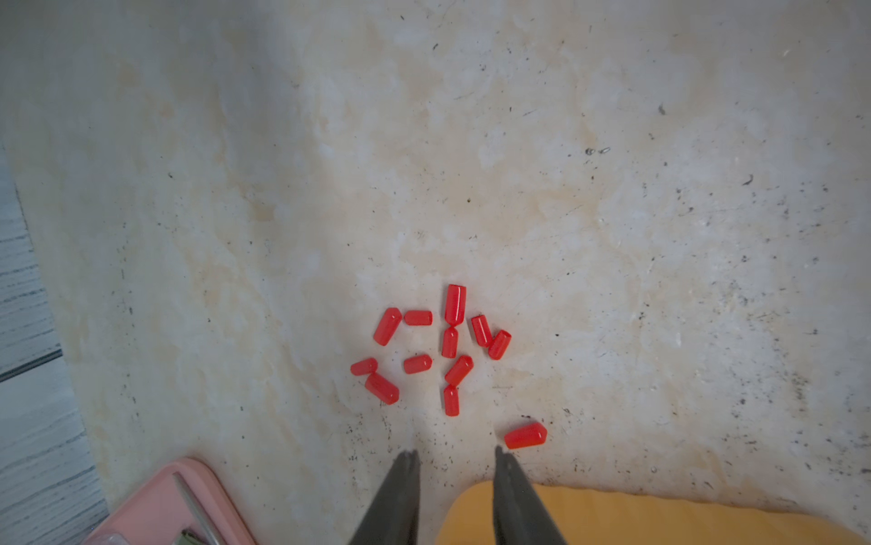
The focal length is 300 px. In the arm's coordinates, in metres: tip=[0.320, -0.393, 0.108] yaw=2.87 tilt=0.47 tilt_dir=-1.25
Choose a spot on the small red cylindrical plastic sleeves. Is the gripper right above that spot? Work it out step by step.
Small red cylindrical plastic sleeves: pixel (418, 364)
Where the gripper would land: (484, 359)
Error right in the picture ~ -0.041 m
Error up in the picture ~ -0.005 m
Picture right, in the arm's axes = (cos(yaw), sin(yaw)) = (cos(2.87), sin(2.87)) = (-0.963, 0.268)
Picture up, in the arm's axes = (-sin(yaw), cos(yaw)) = (-0.268, -0.963)
Move = error right * picture right + error up * picture up = -0.041 * (-0.963, 0.268) + (-0.005) * (-0.268, -0.963) = (0.041, -0.006) m
Target = tip + move = (0.320, -0.393) + (0.041, -0.006) = (0.361, -0.399) m
Distance to move = sqrt(0.041**2 + (-0.006)**2) = 0.041 m
Lined up (within 0.02 m)? 0.041 >= 0.02, so no
